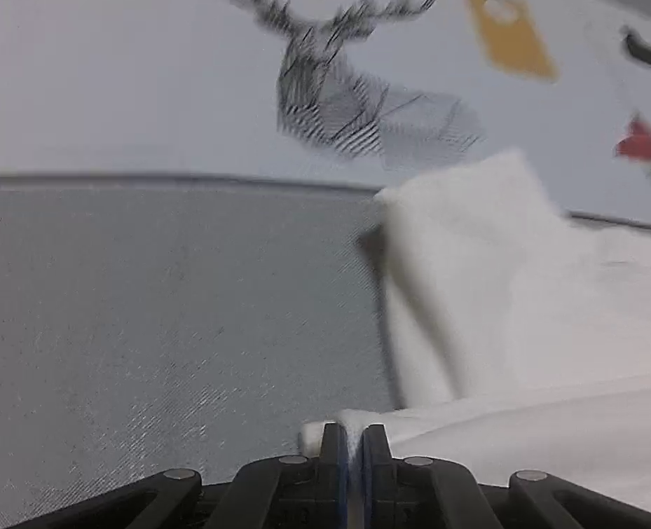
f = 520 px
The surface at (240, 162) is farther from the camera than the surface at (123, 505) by 18.1 cm.
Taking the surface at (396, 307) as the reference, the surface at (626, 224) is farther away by 6.8 cm.
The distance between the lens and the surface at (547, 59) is 36.3 cm.
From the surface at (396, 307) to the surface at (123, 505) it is 15.8 cm.
